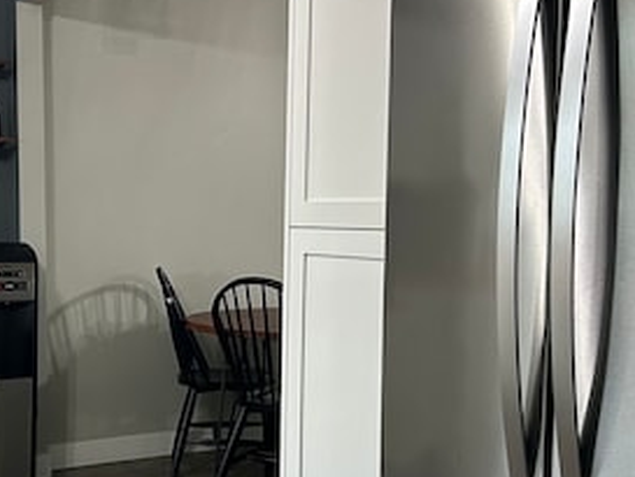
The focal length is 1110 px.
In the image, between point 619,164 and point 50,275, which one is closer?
point 619,164

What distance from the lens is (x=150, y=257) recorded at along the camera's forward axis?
18.3ft

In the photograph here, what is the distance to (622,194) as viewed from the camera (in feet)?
5.54

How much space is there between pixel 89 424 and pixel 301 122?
295cm

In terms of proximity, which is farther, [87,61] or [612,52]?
[87,61]

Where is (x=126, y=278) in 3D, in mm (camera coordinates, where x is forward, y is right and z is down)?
(5501, -958, 196)

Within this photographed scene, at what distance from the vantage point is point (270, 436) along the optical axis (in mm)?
5134

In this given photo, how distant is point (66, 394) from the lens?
17.3 feet

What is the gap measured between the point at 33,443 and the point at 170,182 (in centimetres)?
161

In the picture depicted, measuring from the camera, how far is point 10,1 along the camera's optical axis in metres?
4.99

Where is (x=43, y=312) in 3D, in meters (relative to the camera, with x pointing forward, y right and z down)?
(5.17, -1.31, 0.35)

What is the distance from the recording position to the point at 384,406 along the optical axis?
219 centimetres

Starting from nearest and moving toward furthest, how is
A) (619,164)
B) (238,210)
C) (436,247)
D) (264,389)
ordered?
(619,164) → (436,247) → (264,389) → (238,210)

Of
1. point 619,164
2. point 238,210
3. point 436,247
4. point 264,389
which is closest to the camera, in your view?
point 619,164

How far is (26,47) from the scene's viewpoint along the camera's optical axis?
496 cm

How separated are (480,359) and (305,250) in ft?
3.25

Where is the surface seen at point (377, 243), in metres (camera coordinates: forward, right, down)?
(2.62, 0.14, 0.01)

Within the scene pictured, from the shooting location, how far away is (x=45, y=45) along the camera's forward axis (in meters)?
5.14

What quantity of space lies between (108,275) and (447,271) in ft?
11.9

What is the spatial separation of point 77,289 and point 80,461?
2.79ft

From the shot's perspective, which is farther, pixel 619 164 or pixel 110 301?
pixel 110 301

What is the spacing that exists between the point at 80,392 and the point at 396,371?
3.48m

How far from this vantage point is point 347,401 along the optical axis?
2715 mm
